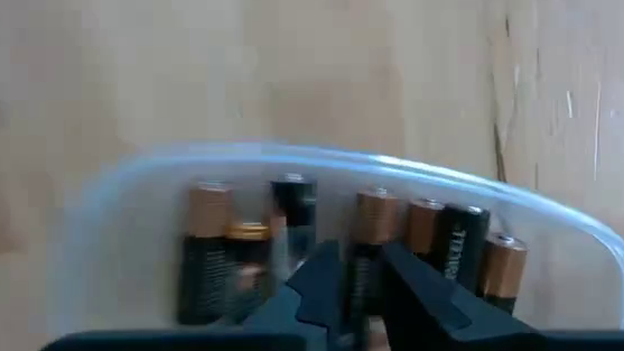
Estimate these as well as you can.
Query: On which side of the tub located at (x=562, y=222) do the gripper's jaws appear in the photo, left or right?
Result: left
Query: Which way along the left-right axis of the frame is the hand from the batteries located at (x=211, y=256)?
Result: right
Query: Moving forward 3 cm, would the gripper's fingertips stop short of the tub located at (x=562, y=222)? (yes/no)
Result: no
